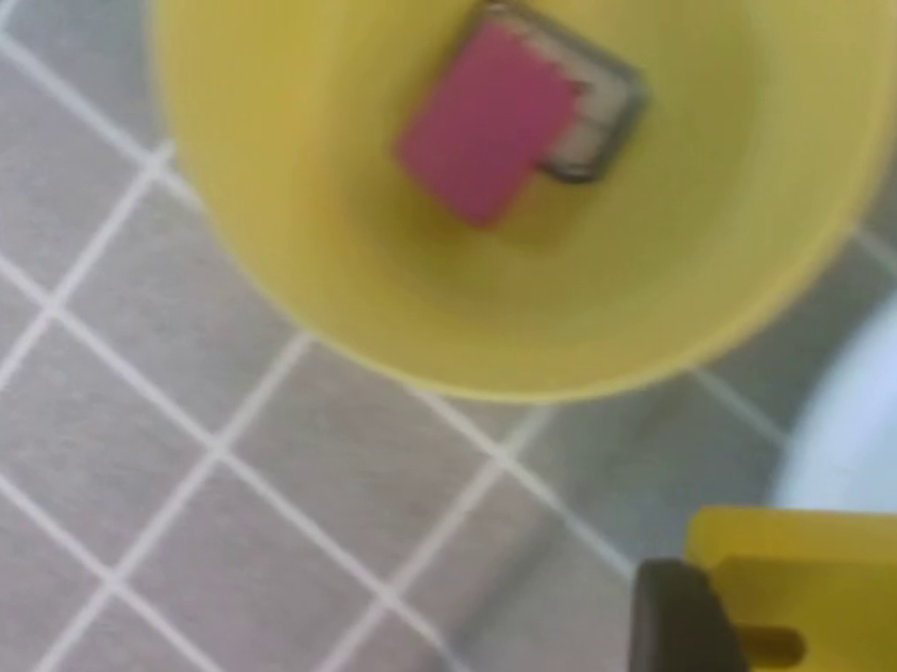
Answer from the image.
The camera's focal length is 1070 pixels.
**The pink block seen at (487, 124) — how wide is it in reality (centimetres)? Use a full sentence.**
The real width of the pink block seen at (487, 124) is roughly 3.1 centimetres.

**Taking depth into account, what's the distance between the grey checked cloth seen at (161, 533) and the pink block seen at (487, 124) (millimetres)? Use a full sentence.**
distance from the grey checked cloth seen at (161, 533) to the pink block seen at (487, 124) is roughly 110 millimetres

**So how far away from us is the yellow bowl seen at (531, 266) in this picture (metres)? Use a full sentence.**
The camera is separated from the yellow bowl seen at (531, 266) by 0.212 metres.

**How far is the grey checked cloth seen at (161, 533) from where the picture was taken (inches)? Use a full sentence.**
The grey checked cloth seen at (161, 533) lies at roughly 9.2 inches from the camera.

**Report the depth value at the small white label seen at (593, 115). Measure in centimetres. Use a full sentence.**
The z-distance from the camera to the small white label seen at (593, 115) is 20.9 centimetres.

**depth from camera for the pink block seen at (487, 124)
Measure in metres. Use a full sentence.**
The pink block seen at (487, 124) sits 0.203 metres from the camera.

